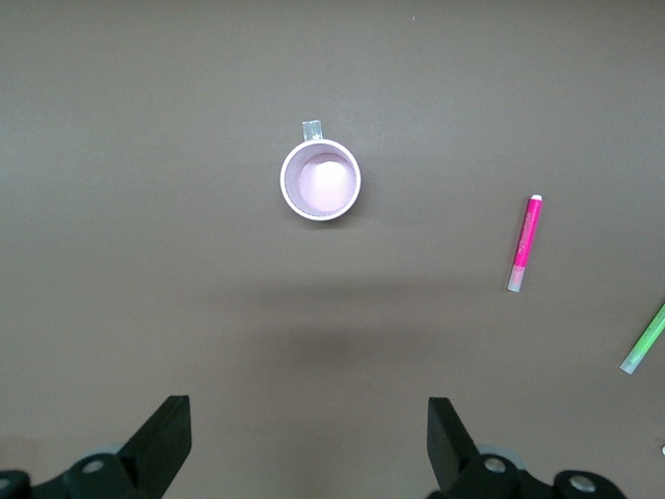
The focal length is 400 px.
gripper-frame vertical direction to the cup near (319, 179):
Up.
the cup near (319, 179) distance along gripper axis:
38 cm.
